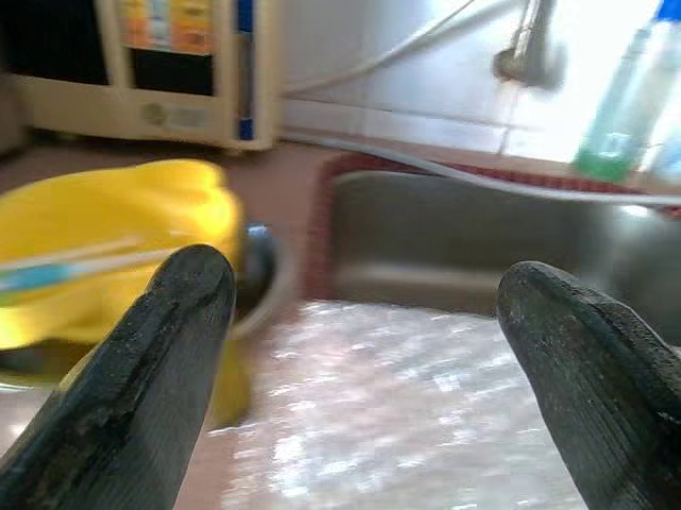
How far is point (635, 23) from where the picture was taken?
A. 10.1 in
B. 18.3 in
B. 18.3 in
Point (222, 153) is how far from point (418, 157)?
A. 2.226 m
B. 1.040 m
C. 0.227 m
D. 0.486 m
C. 0.227 m
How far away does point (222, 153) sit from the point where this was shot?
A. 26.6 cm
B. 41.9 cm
B. 41.9 cm
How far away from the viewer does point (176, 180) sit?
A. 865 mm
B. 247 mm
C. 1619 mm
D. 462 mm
B. 247 mm
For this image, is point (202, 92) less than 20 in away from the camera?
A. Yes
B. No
A. Yes
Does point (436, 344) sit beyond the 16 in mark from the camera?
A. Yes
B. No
B. No
